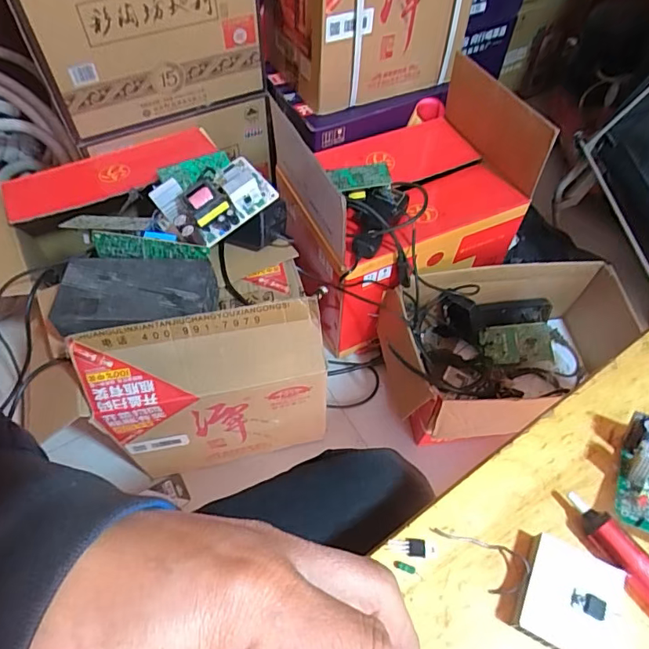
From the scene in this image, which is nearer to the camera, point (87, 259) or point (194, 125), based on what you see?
point (87, 259)

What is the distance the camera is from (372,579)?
19.1 cm

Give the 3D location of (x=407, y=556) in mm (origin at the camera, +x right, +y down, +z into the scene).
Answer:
(50, 140, 294)

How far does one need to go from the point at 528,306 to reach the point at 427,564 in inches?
30.89

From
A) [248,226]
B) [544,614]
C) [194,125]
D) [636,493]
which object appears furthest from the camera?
[194,125]

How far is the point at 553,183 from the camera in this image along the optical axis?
1.200 metres

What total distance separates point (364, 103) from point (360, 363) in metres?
0.519

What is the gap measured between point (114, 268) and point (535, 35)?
1.337 metres

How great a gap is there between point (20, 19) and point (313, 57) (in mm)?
459

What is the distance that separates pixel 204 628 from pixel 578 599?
22.2cm

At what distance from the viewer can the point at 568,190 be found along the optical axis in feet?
3.685

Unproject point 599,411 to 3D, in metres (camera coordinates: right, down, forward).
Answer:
(0.197, 0.062, 0.350)

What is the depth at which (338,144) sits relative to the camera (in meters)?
0.962

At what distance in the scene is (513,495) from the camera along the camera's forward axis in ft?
1.037

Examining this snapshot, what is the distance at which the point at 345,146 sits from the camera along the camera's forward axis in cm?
95.4

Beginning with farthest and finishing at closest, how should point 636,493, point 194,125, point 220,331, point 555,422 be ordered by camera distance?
point 194,125 > point 220,331 > point 555,422 > point 636,493

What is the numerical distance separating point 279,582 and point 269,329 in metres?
0.474

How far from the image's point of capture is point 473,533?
0.303m

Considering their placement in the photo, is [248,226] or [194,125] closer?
[248,226]

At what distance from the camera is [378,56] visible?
0.908 metres

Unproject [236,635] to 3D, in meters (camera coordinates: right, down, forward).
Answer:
(-0.027, 0.094, 0.147)

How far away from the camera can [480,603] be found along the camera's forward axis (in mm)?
281
